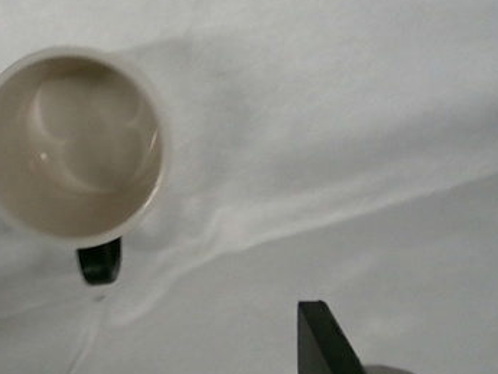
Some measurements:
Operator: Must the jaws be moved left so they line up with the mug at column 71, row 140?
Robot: Yes.
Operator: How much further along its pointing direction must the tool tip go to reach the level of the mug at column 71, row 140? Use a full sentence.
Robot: The gripper's remaining advance to be level with the mug at column 71, row 140 is 18 centimetres.
